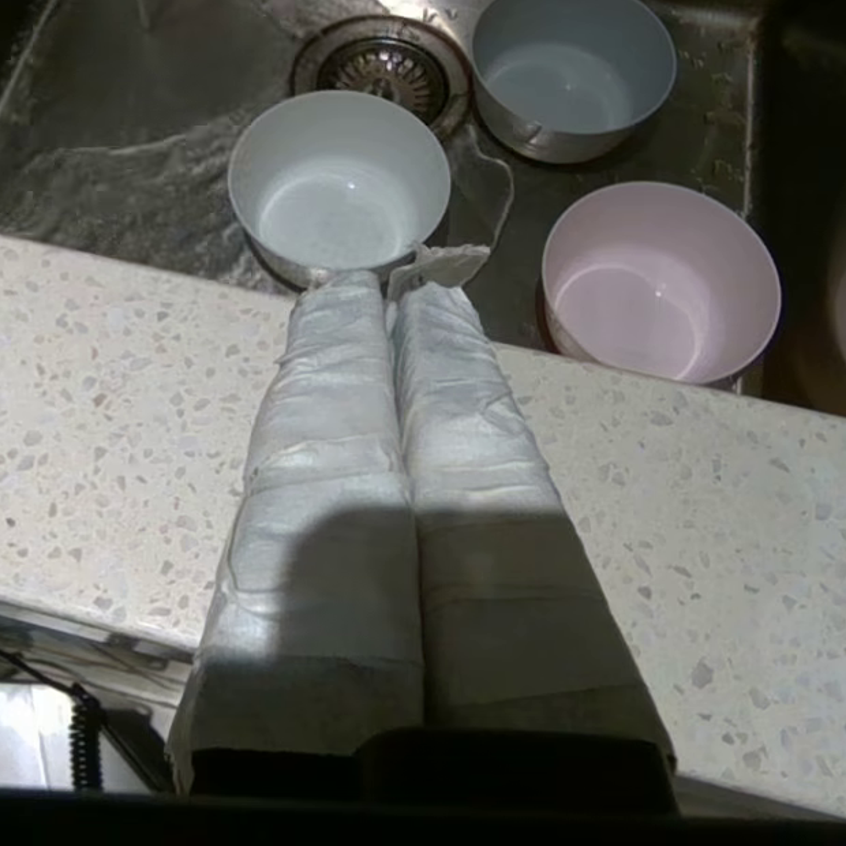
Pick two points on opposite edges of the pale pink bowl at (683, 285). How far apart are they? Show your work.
True size ≈ 13.3 cm
Edge pixels: (544, 254), (781, 307)
Size in pixels = √((781 − 544)² + (307 − 254)²) = 243 px
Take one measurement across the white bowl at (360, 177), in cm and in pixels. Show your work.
True size ≈ 12.8 cm
Edge pixels: (231, 203), (448, 161)
Size in pixels = √((448 − 231)² + (203 − 161)²) = 221 px
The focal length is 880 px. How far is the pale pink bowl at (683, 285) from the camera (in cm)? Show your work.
Distance from the camera = focal length × true size / size in pixels = 880 × 13.3 / 243 = 48.2 cm
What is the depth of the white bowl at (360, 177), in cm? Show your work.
Distance from the camera = focal length × true size / size in pixels = 880 × 12.8 / 221 = 51.0 cm
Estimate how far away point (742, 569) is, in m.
0.21
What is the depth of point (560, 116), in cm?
56.9
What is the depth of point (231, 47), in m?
0.58
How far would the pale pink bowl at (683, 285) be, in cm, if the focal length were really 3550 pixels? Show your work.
Distance from the camera = focal length × true size / size in pixels = 3550 × 13.3 / 243 = 194.3 cm
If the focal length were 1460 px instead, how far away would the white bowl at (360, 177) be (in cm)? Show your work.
Distance from the camera = focal length × true size / size in pixels = 1460 × 12.8 / 221 = 84.6 cm
